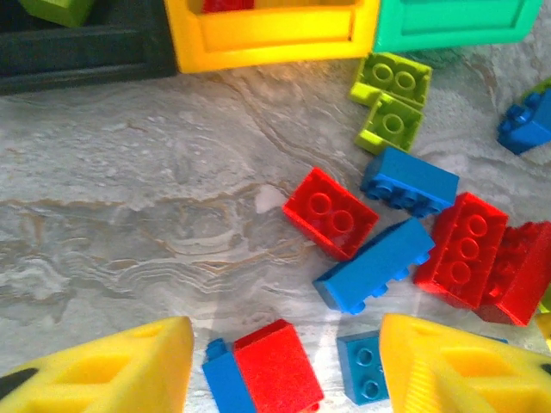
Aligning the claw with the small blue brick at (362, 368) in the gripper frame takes 4 centimeters to the right and 8 centimeters down.
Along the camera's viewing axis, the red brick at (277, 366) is 16 centimeters out.
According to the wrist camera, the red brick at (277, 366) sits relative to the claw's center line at 7 centimeters down.
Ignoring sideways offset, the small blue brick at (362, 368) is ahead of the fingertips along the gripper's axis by 6 centimeters.
